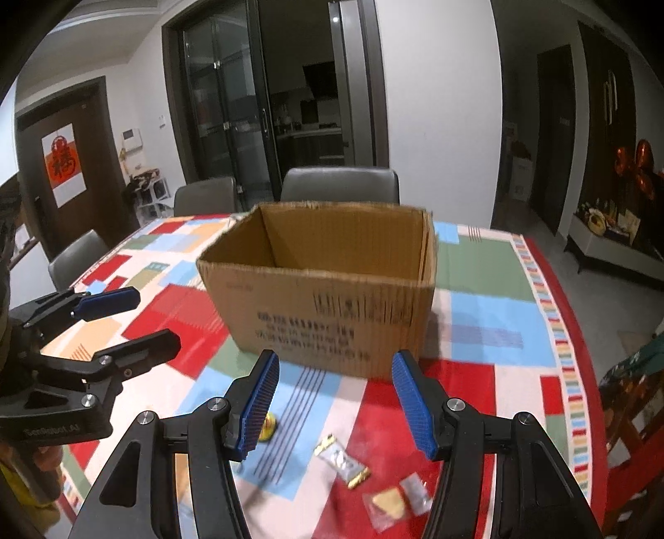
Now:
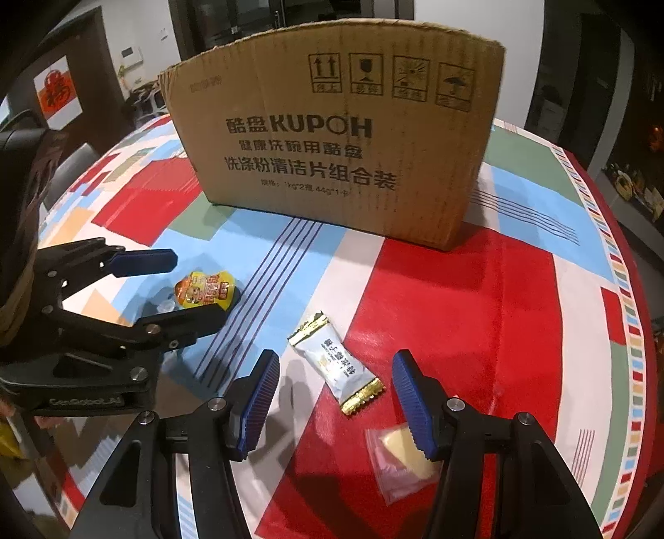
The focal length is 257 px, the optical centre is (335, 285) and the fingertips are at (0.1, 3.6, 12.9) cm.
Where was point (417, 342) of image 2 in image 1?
[392, 446]
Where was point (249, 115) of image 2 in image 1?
[274, 314]
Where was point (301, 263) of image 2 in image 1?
[315, 401]
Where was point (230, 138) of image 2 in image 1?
[260, 322]
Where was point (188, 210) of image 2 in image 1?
[220, 352]
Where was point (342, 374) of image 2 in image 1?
[346, 468]
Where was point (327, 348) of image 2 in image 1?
[336, 455]
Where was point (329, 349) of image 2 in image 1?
[338, 455]
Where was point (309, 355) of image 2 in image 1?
[326, 459]
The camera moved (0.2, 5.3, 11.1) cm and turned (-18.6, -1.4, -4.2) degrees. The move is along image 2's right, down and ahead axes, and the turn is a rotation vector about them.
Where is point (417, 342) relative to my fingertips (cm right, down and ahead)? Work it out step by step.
Match in image 1: (392, 446)
Lens distortion: too large to triangulate
Depth ≈ 14.4 cm
Right of the camera ≈ 4.9 cm
Down from the camera ≈ 3.4 cm
Offset = (right, down, depth) - fingertips = (4.9, 3.4, 14.4) - (0.1, 3.6, 12.9) = (4.8, -0.2, 1.5) cm
Between the fingers? maybe
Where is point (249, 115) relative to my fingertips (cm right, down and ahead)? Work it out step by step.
Match in image 1: (274, 314)
Lens distortion: too large to triangulate
Depth ≈ 13.1 cm
Right of the camera ≈ -5.6 cm
Down from the camera ≈ -11.0 cm
Offset = (right, down, depth) - fingertips = (-5.6, -11.0, 13.1) - (0.1, 3.6, 12.9) = (-5.7, -14.6, 0.2) cm
Between the fingers? no
